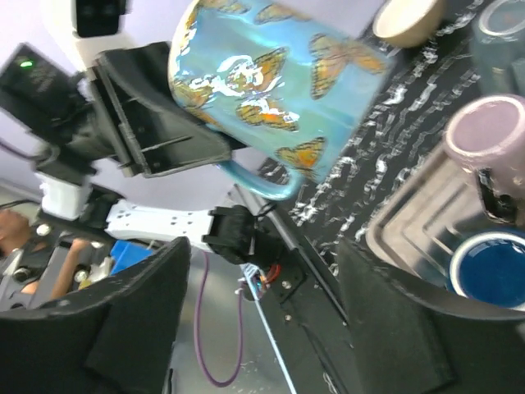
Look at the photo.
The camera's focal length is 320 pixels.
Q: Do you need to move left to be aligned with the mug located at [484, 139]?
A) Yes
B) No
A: B
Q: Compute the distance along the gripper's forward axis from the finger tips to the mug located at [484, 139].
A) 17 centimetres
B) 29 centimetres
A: A
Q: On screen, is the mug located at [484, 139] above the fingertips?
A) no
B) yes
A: B
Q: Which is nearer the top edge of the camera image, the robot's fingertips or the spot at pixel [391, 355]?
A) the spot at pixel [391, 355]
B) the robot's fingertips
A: B
